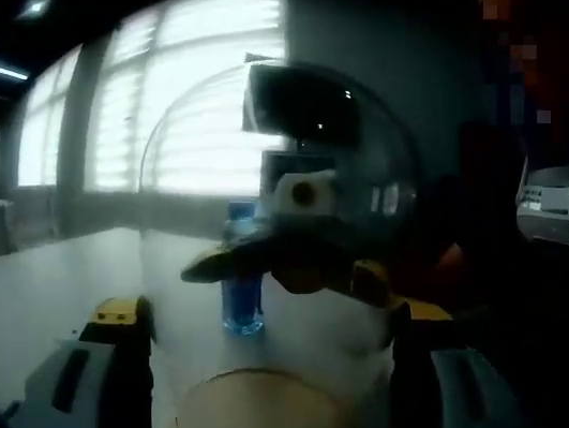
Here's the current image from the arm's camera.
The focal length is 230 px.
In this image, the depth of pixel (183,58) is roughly 129.4 centimetres.
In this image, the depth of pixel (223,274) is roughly 19.5 centimetres.
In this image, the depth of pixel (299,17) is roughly 116.1 centimetres.
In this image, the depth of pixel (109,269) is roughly 47.9 centimetres.
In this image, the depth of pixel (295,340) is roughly 31.9 centimetres.
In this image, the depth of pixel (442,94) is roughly 104.4 centimetres.
